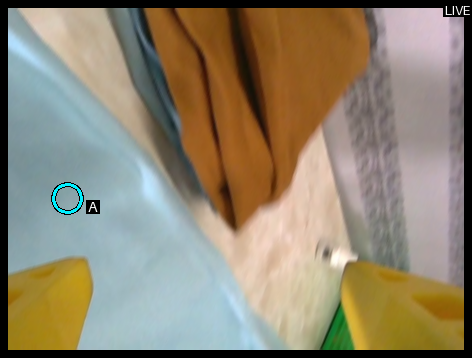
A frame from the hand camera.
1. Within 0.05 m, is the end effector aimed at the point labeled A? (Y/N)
N
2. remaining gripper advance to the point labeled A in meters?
0.122 m
